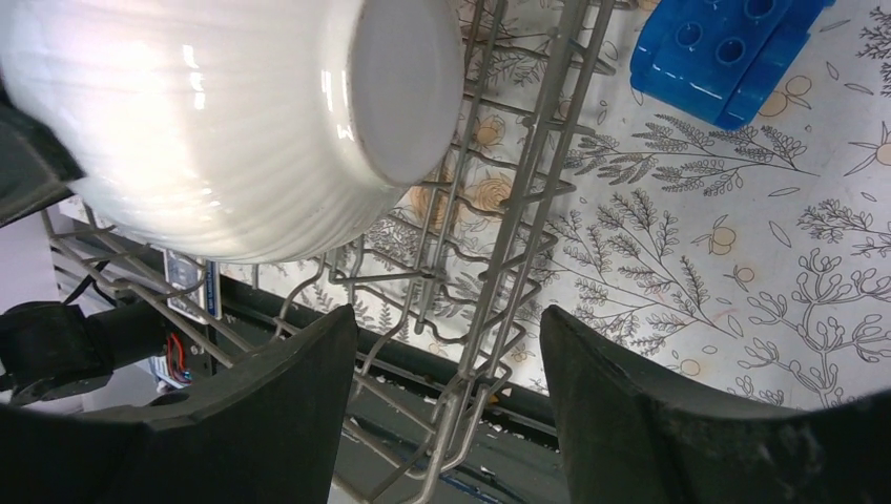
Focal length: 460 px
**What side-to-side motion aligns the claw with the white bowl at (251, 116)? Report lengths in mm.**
left: 39 millimetres

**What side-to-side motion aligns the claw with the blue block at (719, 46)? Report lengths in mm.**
right: 100 millimetres

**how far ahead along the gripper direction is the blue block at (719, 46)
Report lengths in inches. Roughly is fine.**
about 3 inches

